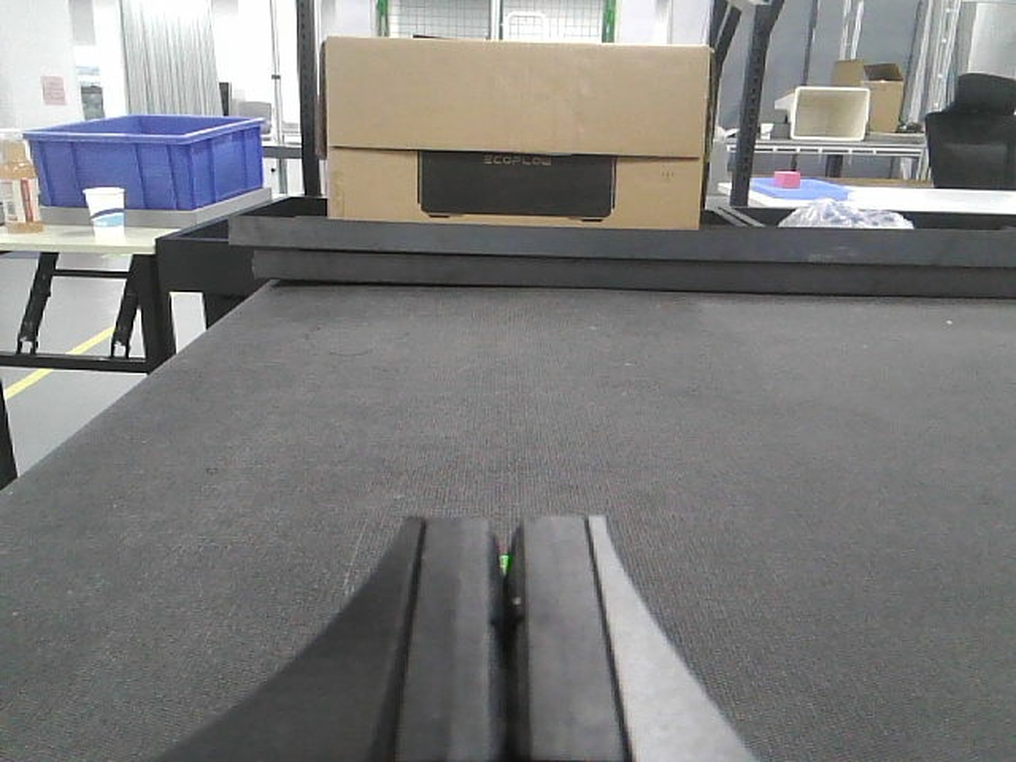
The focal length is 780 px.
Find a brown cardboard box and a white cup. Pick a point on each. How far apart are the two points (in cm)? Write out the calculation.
Brown cardboard box: at (542, 111), depth ≈ 94.3 cm
White cup: at (103, 202), depth ≈ 144.2 cm
Difference across the image ≈ 76.6 cm
Depth difference = 144.2 − 94.3 = 49.9 cm
Distance = √(difference across the image² + depth difference²) = √(76.6² + 49.9²) = 91.4 cm
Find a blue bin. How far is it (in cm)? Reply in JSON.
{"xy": [175, 162], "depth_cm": 151.3}
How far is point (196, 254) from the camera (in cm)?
136.8
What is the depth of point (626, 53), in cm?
93.7
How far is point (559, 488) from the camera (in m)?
0.492
